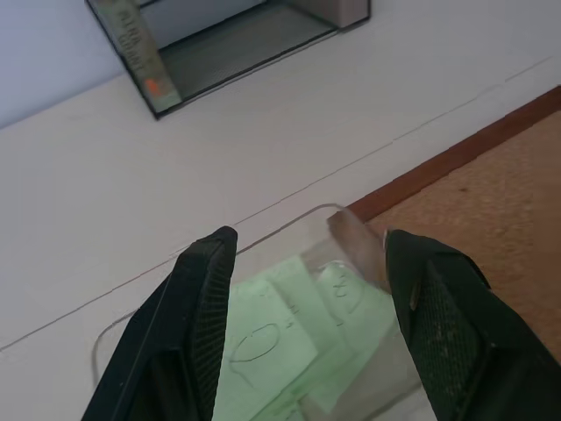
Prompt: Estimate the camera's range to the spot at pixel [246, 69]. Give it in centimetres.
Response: 43.2 cm

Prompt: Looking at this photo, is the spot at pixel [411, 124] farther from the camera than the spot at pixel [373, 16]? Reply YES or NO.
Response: NO

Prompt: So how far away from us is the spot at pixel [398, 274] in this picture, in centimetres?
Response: 9.0 cm

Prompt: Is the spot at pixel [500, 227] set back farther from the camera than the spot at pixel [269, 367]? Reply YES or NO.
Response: YES

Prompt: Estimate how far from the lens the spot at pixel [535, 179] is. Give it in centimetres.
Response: 21.9 cm

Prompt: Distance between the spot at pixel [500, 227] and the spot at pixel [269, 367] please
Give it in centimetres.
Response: 15.7 cm

